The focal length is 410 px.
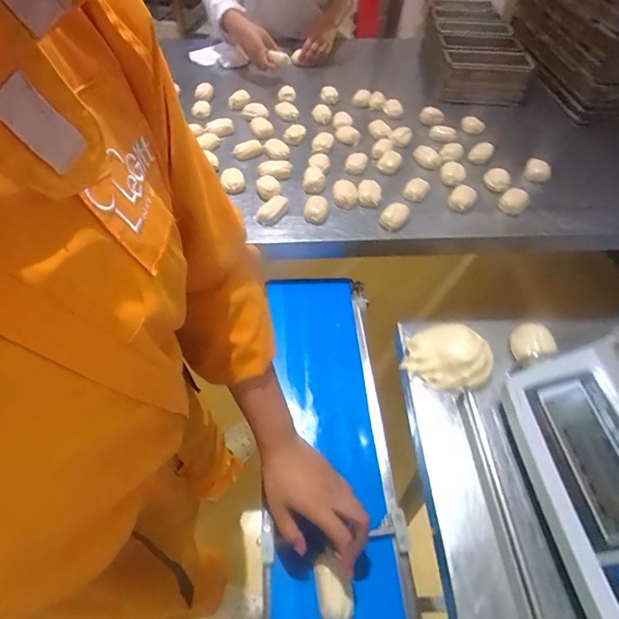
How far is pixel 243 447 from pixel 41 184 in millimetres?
1245

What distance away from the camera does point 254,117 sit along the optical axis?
0.991m

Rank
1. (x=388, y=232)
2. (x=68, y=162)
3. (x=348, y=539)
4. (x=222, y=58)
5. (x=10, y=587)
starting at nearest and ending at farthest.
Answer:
(x=68, y=162) → (x=10, y=587) → (x=348, y=539) → (x=388, y=232) → (x=222, y=58)

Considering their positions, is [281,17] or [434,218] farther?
[281,17]

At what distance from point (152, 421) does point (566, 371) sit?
1.174 ft

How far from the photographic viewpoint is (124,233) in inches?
8.60

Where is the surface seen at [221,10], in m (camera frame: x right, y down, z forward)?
(-0.272, -0.925, 1.270)

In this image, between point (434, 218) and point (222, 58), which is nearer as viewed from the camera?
point (434, 218)

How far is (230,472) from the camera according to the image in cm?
110.0

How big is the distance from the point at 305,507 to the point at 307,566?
6.9 cm

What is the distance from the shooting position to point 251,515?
1212 millimetres

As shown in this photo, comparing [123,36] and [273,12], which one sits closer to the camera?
[123,36]

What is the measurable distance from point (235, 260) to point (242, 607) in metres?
1.056

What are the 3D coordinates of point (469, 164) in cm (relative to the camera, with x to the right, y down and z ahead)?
(36.1, -32.7, 92.4)

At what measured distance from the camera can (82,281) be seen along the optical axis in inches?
7.79

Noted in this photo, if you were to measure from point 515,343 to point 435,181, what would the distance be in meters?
0.506

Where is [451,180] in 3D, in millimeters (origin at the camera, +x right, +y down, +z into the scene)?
(289, -264, 838)

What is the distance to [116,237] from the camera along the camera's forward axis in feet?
0.701

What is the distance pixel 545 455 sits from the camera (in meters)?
0.357

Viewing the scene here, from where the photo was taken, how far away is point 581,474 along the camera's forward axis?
0.331m

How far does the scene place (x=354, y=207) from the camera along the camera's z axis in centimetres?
79.5

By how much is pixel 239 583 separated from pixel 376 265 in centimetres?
92.2

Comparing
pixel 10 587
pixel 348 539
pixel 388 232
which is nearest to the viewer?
pixel 10 587
